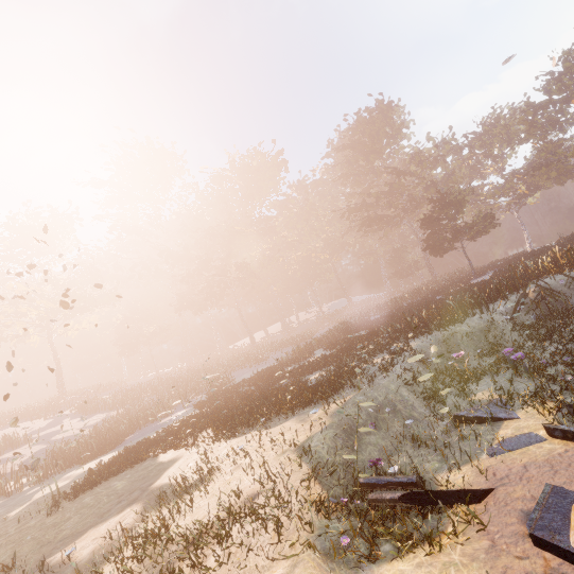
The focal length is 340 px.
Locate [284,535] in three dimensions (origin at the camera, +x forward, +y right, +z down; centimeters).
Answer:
(594, -2, 420)

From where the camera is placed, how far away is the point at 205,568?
576cm

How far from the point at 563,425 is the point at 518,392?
2.50 metres

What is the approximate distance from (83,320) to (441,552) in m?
58.9

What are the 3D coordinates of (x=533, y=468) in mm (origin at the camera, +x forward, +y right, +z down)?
(5612, 4091, 3000)

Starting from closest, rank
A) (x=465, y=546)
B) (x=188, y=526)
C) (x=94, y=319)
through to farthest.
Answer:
(x=465, y=546), (x=188, y=526), (x=94, y=319)

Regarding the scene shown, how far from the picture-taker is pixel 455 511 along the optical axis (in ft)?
17.9

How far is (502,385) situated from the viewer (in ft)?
30.0

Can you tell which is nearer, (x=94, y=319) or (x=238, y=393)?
(x=238, y=393)

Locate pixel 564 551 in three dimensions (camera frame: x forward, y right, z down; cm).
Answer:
(395, 323, 306)

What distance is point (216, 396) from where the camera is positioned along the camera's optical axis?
960 inches

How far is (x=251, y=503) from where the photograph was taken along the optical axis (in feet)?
23.1

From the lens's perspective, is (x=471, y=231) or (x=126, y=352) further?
(x=126, y=352)

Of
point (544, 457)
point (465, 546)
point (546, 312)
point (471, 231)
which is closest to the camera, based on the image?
point (465, 546)

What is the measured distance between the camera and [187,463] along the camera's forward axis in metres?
11.8

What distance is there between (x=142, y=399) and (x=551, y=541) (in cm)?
3847

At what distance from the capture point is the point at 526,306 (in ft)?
46.5

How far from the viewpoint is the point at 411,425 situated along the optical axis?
891 centimetres

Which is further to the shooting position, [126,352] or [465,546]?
[126,352]

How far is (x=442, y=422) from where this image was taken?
8365 mm

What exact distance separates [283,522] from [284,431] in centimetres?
385

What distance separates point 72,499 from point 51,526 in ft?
6.36

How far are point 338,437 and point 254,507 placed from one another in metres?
2.65
